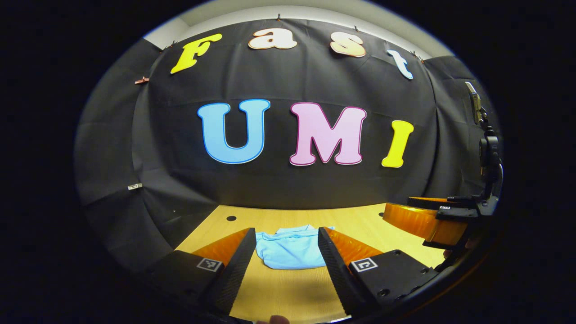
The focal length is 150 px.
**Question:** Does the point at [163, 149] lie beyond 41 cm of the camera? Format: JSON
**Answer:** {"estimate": true}

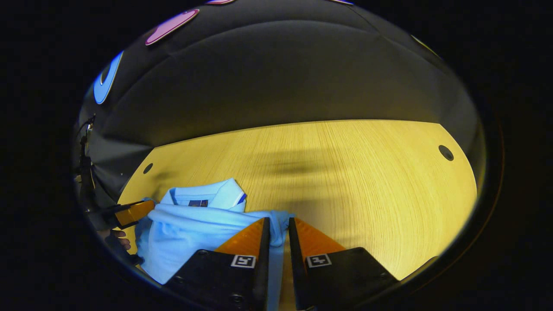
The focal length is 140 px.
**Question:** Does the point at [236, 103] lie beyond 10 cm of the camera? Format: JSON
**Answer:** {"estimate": true}

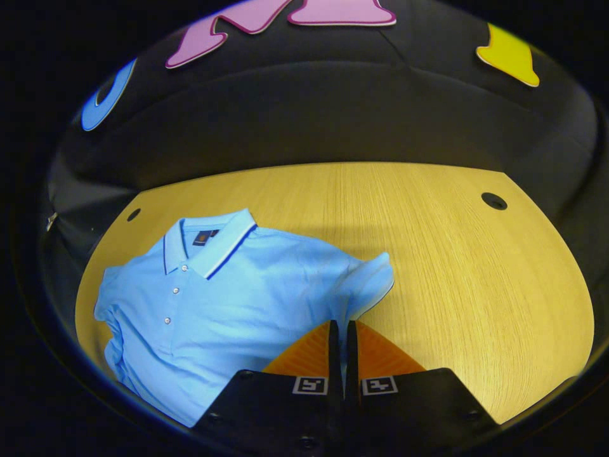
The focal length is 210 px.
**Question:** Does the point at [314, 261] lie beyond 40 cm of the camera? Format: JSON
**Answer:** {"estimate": false}

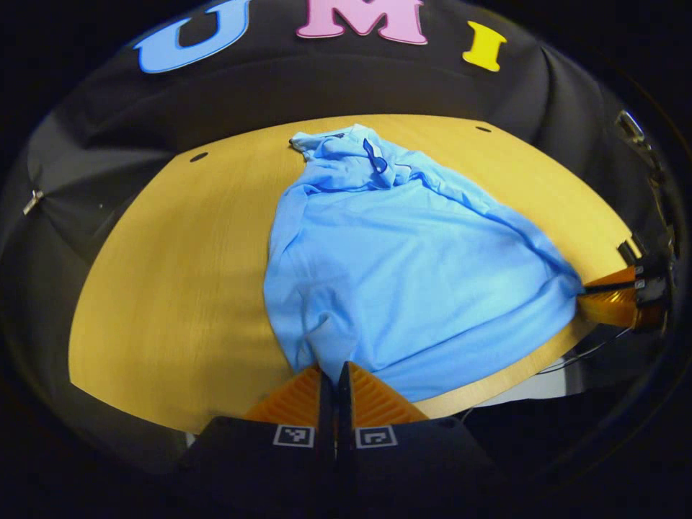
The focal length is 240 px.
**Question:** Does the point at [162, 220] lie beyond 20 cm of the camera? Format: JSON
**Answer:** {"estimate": true}

